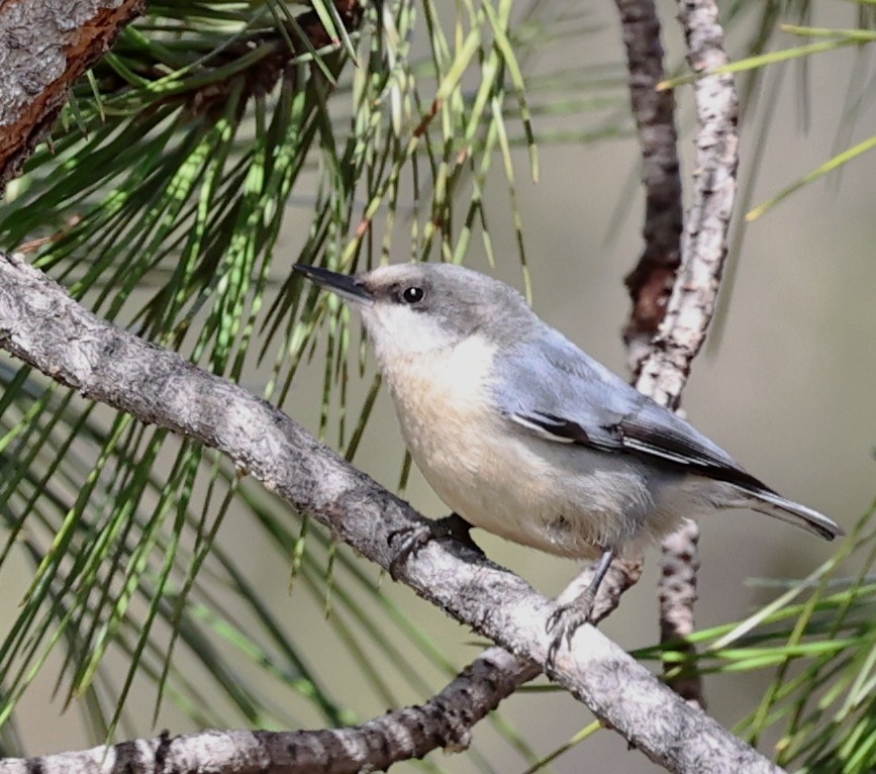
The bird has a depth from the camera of 333 mm.
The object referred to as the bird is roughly 101 mm long.
